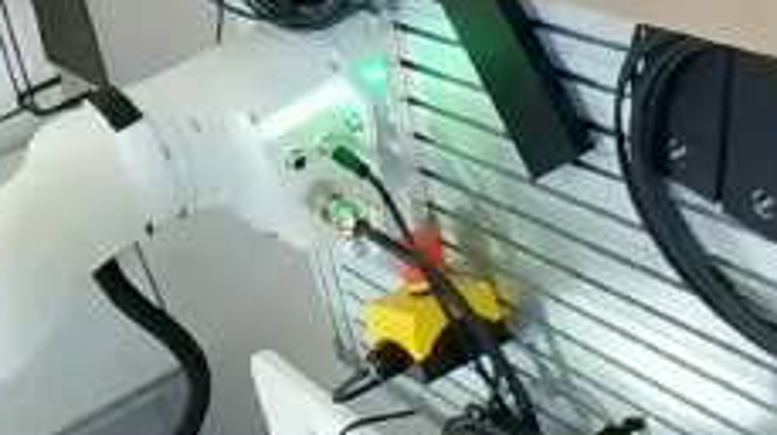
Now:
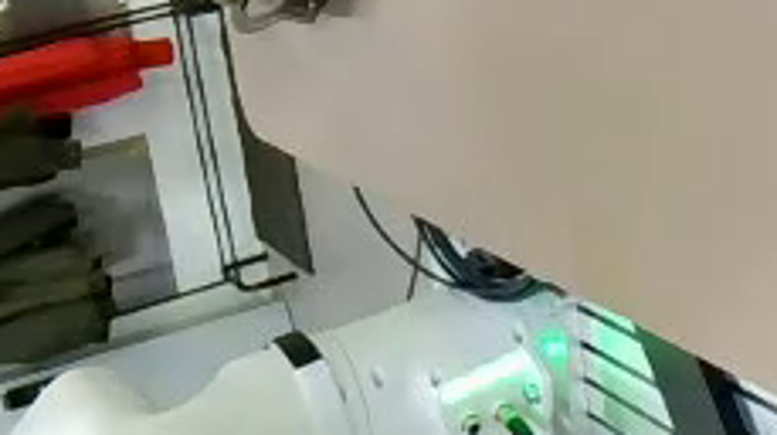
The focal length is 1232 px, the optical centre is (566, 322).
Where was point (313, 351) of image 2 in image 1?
[129, 107]
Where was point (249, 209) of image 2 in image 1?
[37, 33]
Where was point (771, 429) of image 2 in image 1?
[606, 111]
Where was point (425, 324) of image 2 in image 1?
[238, 64]
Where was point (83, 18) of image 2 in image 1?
out of view
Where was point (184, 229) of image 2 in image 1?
out of view
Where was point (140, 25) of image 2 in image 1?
out of view
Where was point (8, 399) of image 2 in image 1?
out of view
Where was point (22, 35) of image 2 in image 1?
out of view
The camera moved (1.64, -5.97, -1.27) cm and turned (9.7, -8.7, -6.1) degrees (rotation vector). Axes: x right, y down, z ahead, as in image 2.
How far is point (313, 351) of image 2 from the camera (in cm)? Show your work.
In image 1: (129, 107)
Lens distortion: too large to triangulate
Depth ~ 94.8 cm
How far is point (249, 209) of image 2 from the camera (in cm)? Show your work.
In image 1: (37, 33)
Lens distortion: too large to triangulate
Depth ~ 493.5 cm
